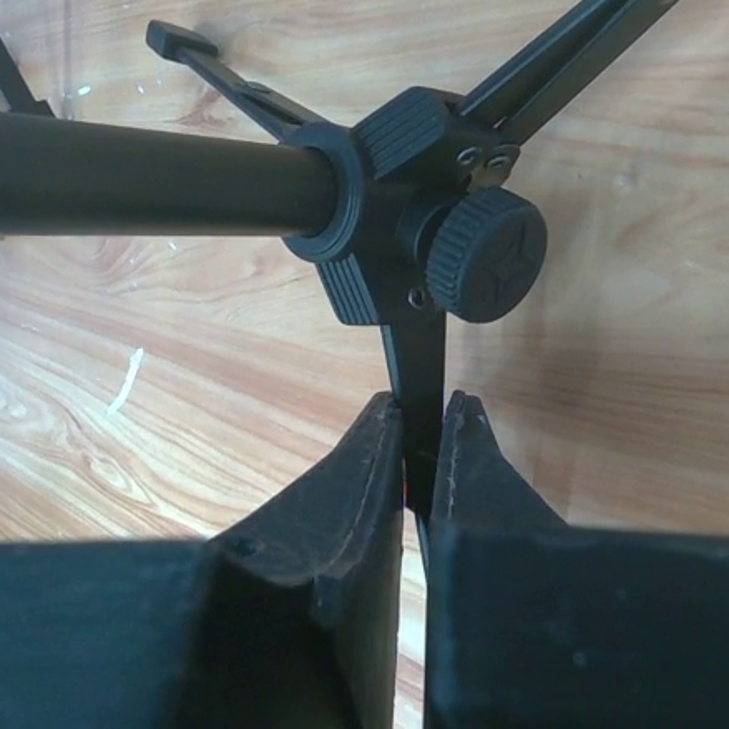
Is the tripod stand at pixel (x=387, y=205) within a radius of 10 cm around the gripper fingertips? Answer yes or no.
Yes.
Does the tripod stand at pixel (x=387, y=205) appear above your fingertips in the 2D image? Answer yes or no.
Yes.
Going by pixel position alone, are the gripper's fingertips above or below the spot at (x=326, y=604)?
Above.
